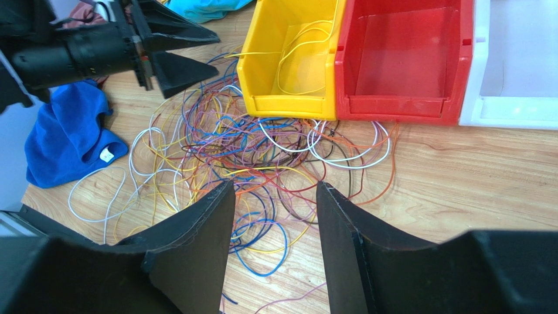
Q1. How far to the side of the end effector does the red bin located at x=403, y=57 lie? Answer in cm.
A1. right: 15.9 cm

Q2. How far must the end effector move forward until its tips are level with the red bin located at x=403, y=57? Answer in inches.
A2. 9.2 in

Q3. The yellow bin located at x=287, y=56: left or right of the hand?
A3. right

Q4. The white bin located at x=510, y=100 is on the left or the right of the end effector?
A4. right

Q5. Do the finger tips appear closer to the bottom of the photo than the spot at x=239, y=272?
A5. no

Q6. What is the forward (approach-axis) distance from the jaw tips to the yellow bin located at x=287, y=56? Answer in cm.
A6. 30.0 cm

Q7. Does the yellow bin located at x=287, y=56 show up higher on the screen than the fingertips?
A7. yes

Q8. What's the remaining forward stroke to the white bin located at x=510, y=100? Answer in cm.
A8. 11.2 cm

